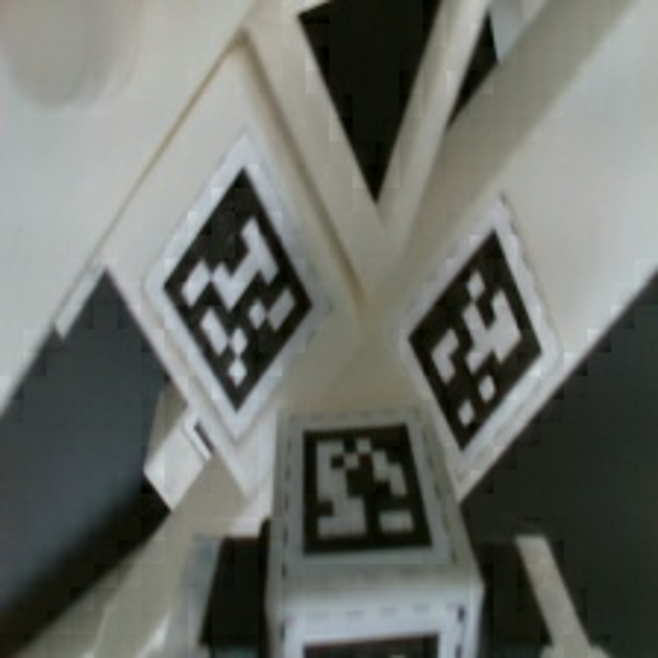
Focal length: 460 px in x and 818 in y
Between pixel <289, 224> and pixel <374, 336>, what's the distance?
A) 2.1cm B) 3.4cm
A) 2.1cm
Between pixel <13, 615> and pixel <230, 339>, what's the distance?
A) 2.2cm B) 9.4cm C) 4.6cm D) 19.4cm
D) 19.4cm
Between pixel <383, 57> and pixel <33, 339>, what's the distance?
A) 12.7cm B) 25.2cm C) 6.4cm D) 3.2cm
A) 12.7cm
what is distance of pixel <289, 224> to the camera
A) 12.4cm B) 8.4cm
B) 8.4cm
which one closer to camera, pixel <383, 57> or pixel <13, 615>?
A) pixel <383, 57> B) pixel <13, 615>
A) pixel <383, 57>
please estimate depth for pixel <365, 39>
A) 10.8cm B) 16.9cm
B) 16.9cm
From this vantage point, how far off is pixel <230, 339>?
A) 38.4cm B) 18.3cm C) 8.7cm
C) 8.7cm
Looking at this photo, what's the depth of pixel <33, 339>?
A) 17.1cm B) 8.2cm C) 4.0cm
B) 8.2cm
